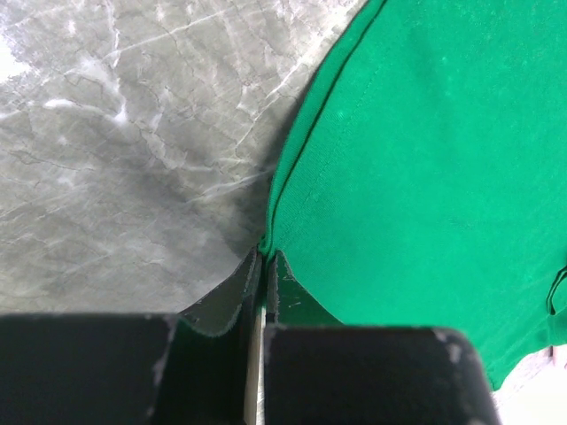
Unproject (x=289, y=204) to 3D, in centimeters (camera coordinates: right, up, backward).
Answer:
(0.3, 0.5, -17.0)

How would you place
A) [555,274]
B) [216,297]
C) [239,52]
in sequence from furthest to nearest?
1. [555,274]
2. [239,52]
3. [216,297]

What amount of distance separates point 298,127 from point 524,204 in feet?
0.769

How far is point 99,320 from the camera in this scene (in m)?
0.033

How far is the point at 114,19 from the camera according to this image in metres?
0.107

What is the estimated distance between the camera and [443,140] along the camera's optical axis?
20.0cm

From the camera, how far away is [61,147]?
11.7 cm

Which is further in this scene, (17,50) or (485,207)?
(485,207)

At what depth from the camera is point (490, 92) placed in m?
0.198

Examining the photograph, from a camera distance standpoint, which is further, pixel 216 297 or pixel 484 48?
pixel 484 48

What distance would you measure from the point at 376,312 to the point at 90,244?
0.659ft

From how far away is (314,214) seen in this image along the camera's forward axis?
0.182 m

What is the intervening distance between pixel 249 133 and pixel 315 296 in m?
0.115

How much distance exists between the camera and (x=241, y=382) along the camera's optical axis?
0.210 ft

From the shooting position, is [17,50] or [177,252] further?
[177,252]

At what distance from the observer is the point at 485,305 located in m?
0.353

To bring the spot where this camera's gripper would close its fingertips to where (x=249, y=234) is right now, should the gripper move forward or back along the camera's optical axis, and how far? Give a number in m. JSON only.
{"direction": "forward", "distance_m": 0.024}

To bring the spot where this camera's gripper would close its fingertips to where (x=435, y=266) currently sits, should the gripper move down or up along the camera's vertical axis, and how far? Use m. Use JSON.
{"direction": "down", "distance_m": 0.022}

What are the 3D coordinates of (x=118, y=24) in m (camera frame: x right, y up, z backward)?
(-0.052, 0.060, -0.108)

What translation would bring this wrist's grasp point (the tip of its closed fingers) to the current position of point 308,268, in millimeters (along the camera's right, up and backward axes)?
(21, -13, -51)

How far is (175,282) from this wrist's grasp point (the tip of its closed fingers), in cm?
5.1

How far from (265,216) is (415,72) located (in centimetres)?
10.1

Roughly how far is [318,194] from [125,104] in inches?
3.81

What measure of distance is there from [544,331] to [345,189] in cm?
49.5

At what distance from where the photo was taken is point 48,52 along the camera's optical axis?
0.340 feet

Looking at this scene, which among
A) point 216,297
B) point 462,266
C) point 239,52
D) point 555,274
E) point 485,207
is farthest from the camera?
point 555,274

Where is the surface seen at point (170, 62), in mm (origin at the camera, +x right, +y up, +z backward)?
(-39, 53, -120)
